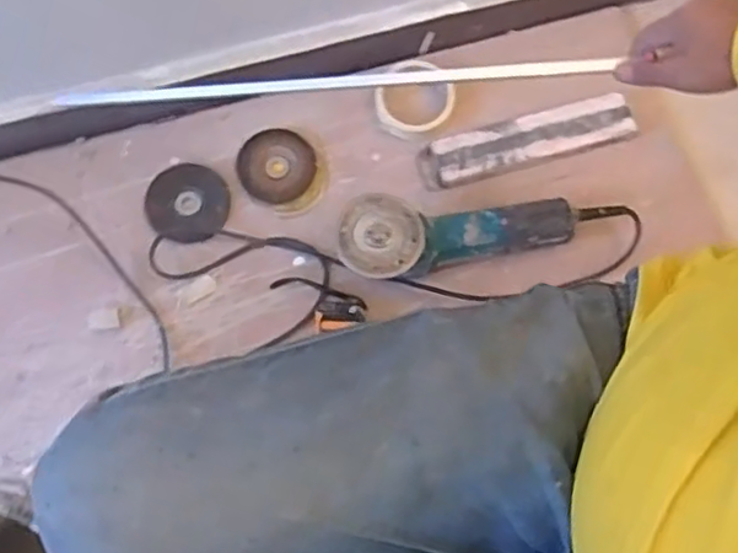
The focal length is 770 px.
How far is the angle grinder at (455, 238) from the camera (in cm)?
87.2
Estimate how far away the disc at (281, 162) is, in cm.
93.8
